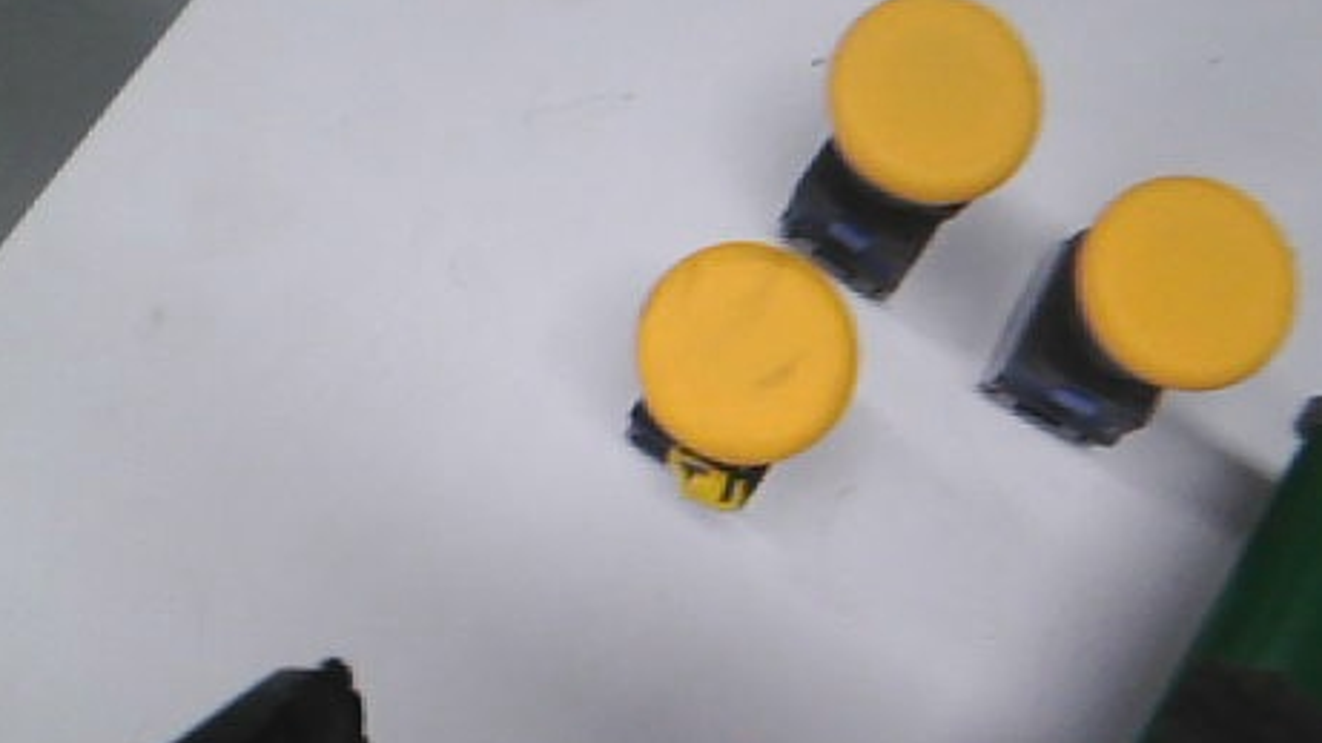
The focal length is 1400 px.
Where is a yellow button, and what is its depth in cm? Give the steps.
Position in the image: (933, 81)
Edges: (830, 98), (1039, 98)
Size in the image = 1039 − 830 = 209 px
True size ≈ 3.6 cm
Distance from the camera = focal length × true size / size in the image = 1400 × 3.6 / 209 = 24.1 cm
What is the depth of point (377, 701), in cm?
29.2
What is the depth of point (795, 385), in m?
0.233
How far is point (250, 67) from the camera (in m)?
0.307
